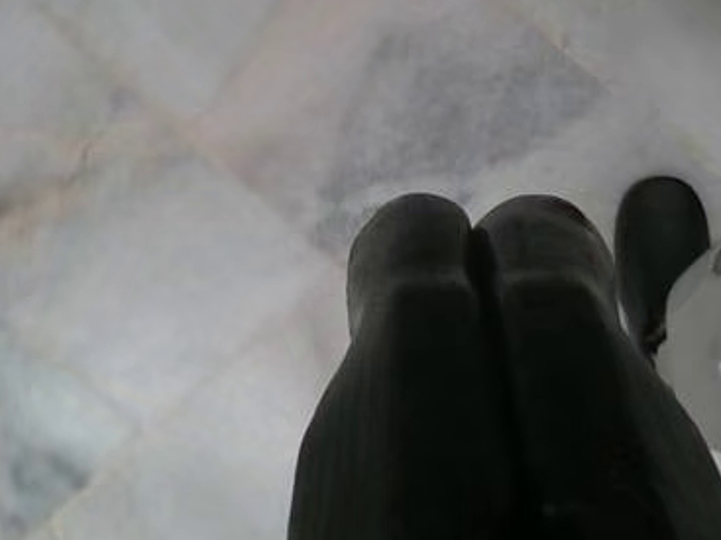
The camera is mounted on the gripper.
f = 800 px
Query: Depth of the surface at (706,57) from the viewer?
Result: 57.6 centimetres
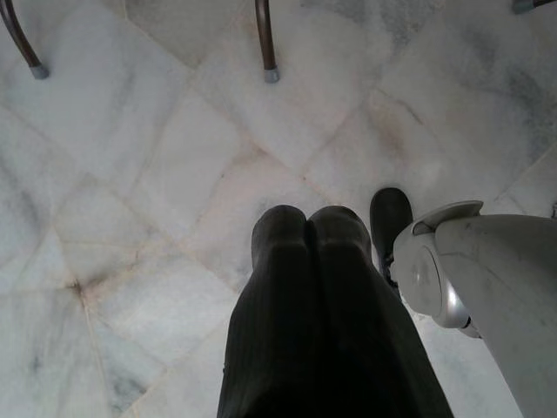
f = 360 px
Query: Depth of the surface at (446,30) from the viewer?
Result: 58.9 centimetres
